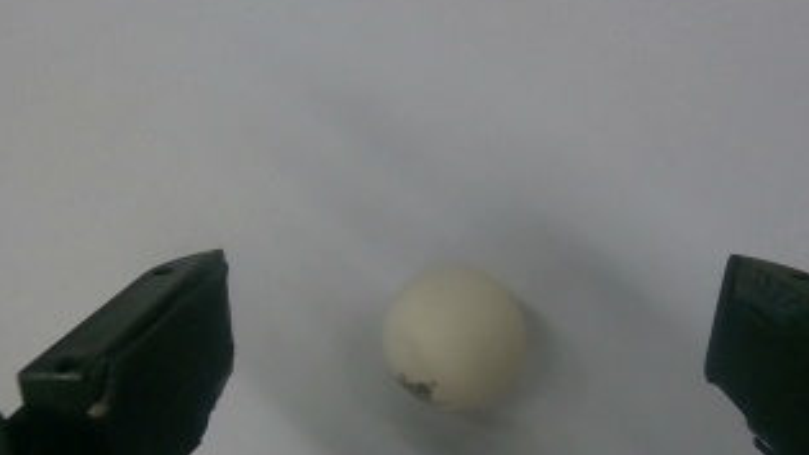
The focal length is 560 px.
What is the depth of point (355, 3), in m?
0.235
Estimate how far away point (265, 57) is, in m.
0.223
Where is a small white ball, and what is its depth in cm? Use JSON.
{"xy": [455, 332], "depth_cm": 14.2}
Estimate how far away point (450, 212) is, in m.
0.198
